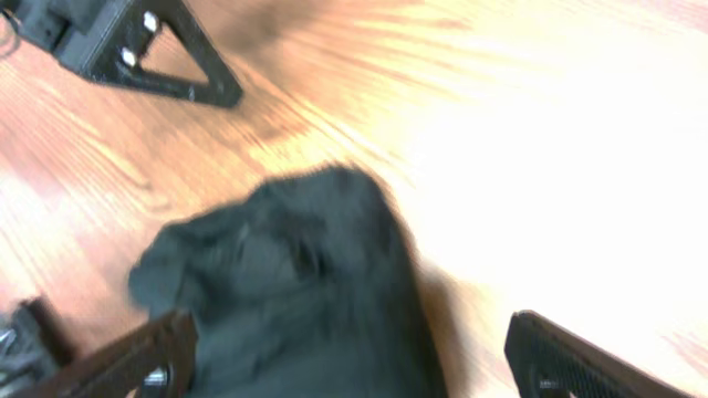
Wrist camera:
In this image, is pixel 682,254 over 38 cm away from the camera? no
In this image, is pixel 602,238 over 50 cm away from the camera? no
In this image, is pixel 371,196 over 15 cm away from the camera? yes
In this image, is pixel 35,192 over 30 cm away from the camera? yes
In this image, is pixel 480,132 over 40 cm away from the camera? no
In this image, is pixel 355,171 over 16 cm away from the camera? yes
